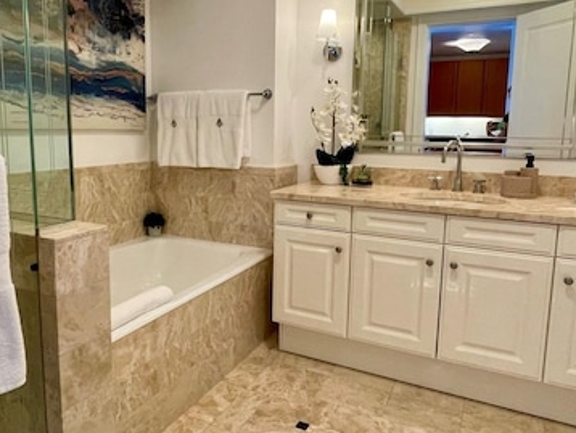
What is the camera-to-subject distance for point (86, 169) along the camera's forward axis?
2.37m

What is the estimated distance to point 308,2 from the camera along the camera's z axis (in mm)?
2629

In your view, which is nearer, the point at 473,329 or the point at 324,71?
the point at 473,329

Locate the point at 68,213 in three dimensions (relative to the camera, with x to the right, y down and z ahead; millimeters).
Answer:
(-615, -10, 1184)

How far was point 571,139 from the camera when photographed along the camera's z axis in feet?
7.39

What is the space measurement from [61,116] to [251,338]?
1.63 meters

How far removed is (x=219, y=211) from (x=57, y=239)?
1.69 m

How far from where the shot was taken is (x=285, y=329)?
2465mm

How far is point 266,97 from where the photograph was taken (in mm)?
2527

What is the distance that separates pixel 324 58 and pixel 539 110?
45.0 inches

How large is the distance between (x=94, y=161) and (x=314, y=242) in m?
1.33

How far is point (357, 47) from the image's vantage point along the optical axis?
2546mm

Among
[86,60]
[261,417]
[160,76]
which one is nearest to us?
[261,417]

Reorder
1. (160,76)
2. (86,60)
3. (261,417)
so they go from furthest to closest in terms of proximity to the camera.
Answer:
(160,76)
(86,60)
(261,417)

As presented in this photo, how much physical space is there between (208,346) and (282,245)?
0.62 metres

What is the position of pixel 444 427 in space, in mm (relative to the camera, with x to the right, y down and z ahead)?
(623, 850, 1945)

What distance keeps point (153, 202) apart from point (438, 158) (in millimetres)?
1773

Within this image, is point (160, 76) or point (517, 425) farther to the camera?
point (160, 76)

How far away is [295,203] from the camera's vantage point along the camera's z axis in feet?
7.38

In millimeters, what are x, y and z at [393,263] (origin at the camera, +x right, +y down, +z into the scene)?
(464, 205, 2098)

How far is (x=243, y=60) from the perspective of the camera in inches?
100

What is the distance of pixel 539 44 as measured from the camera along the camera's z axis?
88.4 inches
